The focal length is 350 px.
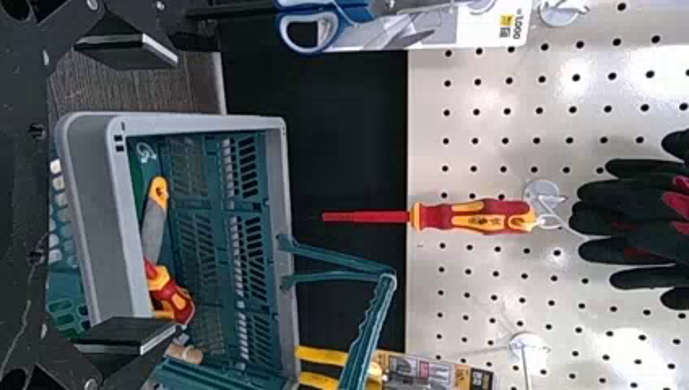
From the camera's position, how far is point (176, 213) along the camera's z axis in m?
0.408

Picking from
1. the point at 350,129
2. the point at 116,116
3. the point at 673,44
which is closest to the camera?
the point at 116,116

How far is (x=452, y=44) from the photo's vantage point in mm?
281

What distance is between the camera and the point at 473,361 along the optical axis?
416 mm

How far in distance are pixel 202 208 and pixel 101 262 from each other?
0.725ft

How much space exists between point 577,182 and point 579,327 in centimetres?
16.0

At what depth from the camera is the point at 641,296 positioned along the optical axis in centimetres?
35.4

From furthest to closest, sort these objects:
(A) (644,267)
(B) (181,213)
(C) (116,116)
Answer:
(B) (181,213), (A) (644,267), (C) (116,116)

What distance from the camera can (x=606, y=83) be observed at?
1.061 ft

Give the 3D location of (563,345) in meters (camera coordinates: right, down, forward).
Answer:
(0.241, 0.168, 0.385)

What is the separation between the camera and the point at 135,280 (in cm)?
18.1

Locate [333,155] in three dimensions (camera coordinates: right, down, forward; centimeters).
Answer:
(-1.4, -5.1, 46.1)

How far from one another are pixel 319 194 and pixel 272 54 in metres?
0.194

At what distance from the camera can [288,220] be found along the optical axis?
1.209 ft

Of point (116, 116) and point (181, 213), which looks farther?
point (181, 213)

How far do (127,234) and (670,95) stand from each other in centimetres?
43.9

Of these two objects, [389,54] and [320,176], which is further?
[320,176]

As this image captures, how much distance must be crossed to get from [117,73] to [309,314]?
38.1 centimetres

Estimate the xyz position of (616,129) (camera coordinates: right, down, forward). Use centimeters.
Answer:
(25.6, -6.1, 32.9)

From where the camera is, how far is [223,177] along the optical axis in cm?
38.2

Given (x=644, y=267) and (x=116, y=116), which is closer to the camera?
(x=116, y=116)

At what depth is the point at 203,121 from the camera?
0.227 m

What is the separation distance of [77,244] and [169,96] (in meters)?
0.281
